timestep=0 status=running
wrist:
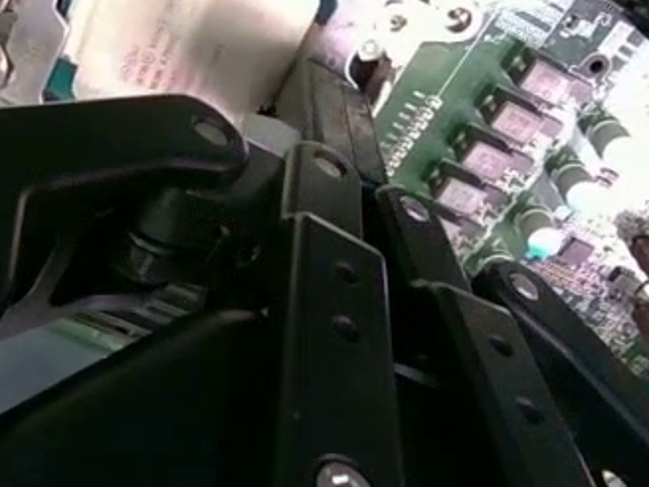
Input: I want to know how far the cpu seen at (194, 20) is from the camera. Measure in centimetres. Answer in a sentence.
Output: I'd say 14.7 cm.
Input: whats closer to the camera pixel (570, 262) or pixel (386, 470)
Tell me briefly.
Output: Pixel (386, 470), by the look of it.
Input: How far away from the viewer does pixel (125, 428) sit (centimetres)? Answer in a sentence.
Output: The camera is 7.1 cm from pixel (125, 428).
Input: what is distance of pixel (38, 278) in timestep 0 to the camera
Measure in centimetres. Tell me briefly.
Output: Estimated at 9.8 cm.
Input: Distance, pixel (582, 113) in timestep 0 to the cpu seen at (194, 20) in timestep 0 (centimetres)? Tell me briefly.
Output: 8.7 cm or so.
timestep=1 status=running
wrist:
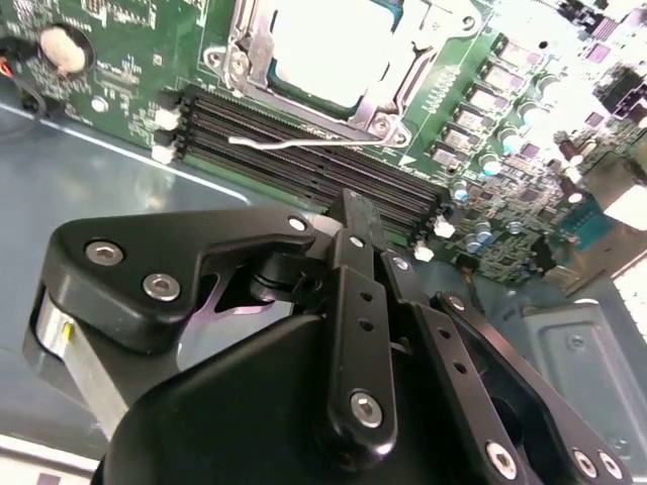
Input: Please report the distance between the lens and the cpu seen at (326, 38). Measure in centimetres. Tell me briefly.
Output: 16.3 cm from the camera.
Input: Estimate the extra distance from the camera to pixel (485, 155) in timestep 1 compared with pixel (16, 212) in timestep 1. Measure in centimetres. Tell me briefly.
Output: Roughly 2.6 cm.
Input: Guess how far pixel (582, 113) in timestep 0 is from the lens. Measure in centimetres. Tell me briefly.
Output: 17.5 cm or so.
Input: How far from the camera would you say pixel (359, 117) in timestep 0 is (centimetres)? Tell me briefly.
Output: Maybe 15.3 cm.
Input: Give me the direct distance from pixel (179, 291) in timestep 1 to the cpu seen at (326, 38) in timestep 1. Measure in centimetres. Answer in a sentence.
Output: That's roughly 13.1 cm.
